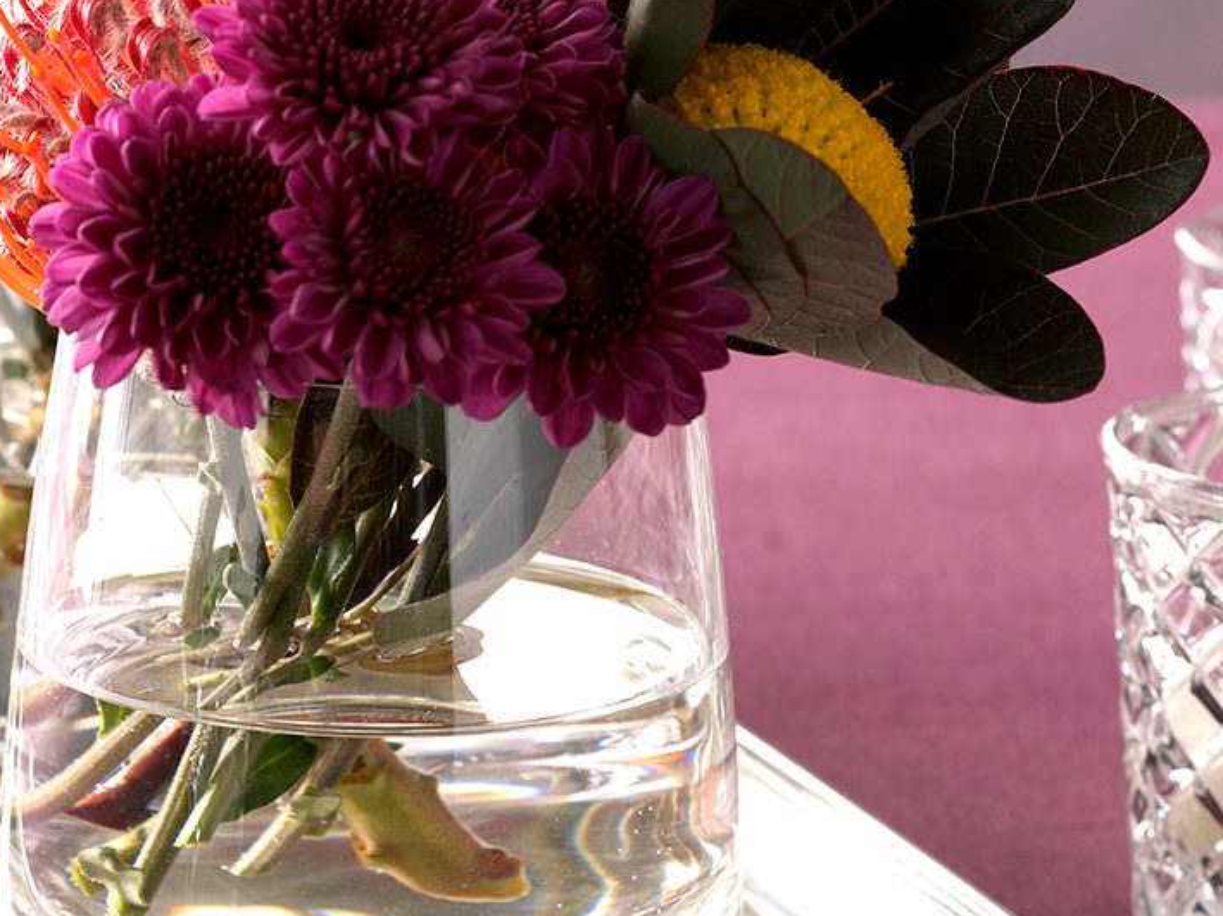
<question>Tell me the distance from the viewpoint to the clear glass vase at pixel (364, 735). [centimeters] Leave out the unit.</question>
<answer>58</answer>
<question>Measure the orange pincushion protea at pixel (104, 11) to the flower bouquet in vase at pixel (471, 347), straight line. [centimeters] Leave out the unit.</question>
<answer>8</answer>
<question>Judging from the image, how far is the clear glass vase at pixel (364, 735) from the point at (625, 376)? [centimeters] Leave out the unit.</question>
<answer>7</answer>
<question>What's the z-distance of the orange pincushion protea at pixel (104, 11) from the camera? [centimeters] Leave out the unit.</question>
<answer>58</answer>
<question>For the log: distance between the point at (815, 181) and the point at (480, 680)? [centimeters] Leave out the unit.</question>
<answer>9</answer>
